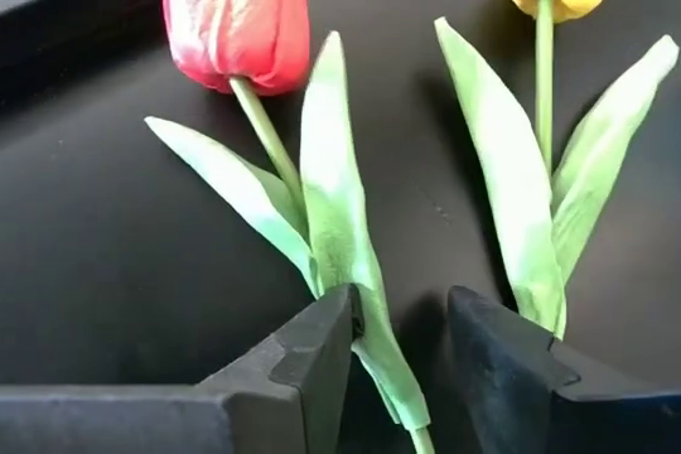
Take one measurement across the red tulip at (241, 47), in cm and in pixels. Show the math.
Actual span ≈ 3.1 cm
Opposite edges: (170, 47), (308, 47)
Span in pixels = 308 - 170 = 138 px
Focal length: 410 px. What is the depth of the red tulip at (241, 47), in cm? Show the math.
Depth = focal length × actual span / span in pixels = 410 × 3.1 / 138 = 9.2 cm
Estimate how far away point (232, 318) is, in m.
0.099
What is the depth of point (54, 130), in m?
0.102
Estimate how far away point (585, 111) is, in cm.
12.3
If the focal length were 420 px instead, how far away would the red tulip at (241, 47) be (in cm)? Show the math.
Depth = focal length × actual span / span in pixels = 420 × 3.1 / 138 = 9.4 cm
